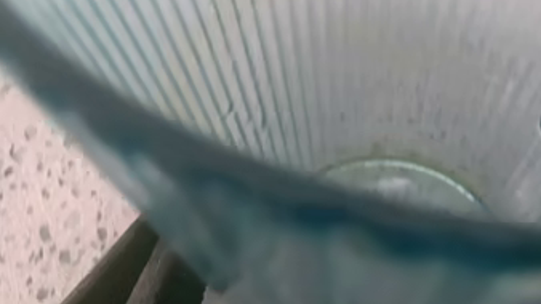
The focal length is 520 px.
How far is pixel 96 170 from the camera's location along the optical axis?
0.501 feet

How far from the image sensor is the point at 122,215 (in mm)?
144

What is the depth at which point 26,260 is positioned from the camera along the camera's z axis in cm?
14.0

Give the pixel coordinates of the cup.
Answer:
[397,106]

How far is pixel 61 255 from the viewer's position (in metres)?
0.140

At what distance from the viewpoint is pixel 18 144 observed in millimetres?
161

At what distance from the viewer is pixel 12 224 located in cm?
14.6
